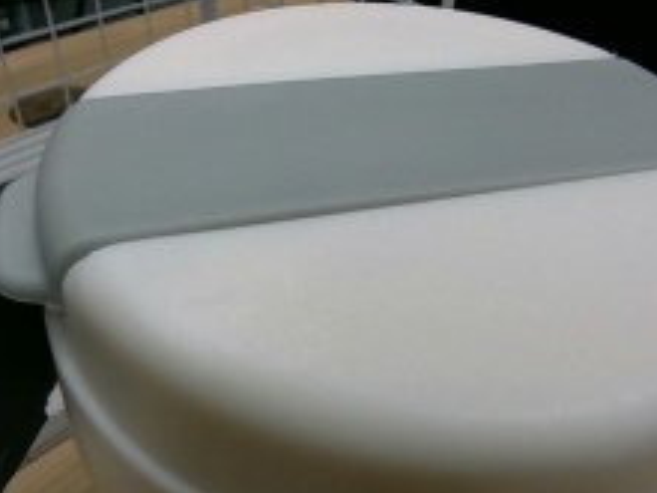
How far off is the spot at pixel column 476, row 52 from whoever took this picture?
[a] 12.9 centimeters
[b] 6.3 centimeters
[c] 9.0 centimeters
[c]
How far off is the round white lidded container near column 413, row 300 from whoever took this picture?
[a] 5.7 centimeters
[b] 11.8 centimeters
[a]
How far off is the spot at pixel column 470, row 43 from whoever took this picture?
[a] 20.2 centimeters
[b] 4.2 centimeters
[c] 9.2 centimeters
[c]
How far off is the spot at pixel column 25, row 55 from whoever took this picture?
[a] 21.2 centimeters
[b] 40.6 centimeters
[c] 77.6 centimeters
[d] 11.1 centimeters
[b]
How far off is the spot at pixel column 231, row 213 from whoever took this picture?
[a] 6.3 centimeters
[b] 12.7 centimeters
[a]
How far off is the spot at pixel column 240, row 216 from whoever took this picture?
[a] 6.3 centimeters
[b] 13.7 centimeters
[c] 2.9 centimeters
[a]
